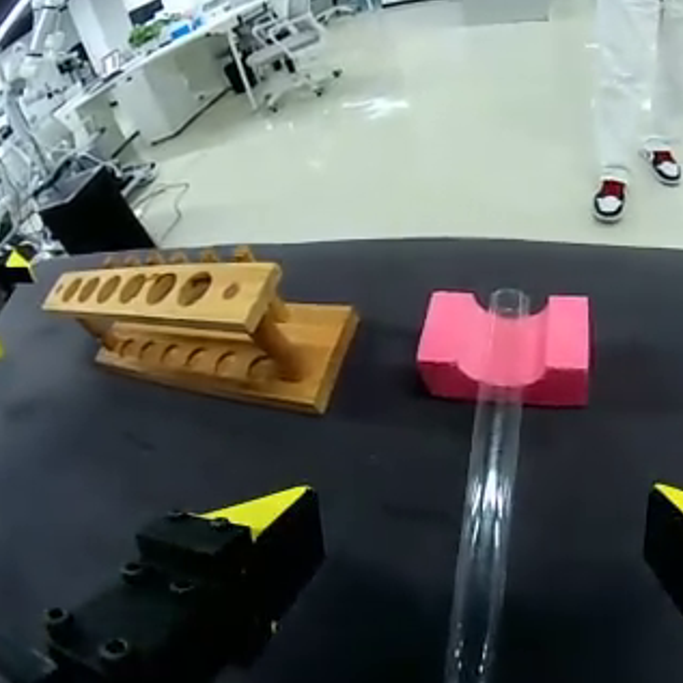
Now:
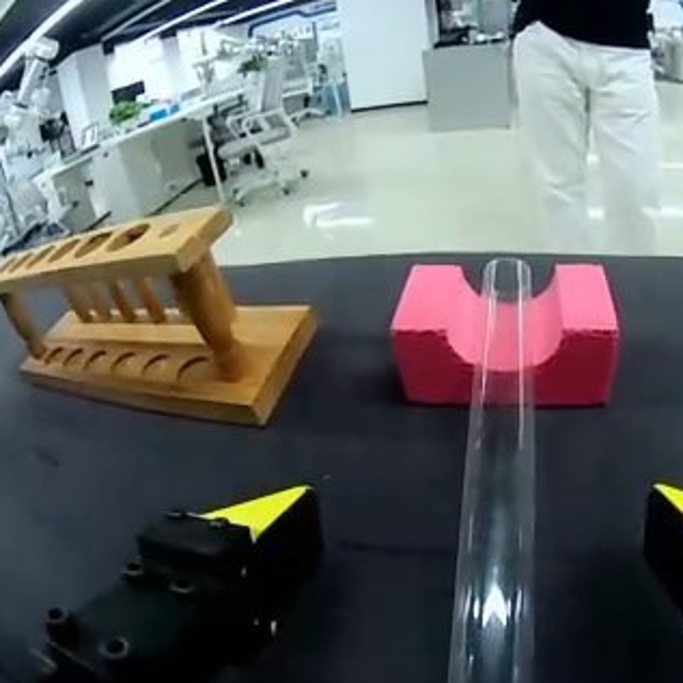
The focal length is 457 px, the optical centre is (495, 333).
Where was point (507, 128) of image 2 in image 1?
[545, 20]
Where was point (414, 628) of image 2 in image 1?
[434, 571]
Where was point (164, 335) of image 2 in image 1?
[229, 335]
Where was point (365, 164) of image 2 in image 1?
[399, 60]
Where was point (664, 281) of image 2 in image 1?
[658, 278]
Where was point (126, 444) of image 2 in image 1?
[210, 430]
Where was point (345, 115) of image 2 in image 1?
[377, 10]
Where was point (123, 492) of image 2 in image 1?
[215, 472]
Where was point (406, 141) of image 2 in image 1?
[440, 34]
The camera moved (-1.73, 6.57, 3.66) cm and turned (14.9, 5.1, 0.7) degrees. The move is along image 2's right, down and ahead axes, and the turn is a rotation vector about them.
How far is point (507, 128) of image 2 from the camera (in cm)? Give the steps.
Match in image 1: (545, 20)
Lens distortion: too large to triangulate
Depth by eye: about 351.2 cm
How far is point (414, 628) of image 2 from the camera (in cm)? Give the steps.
Match in image 1: (434, 571)
Lens distortion: too large to triangulate
Depth by eye: about 11.0 cm
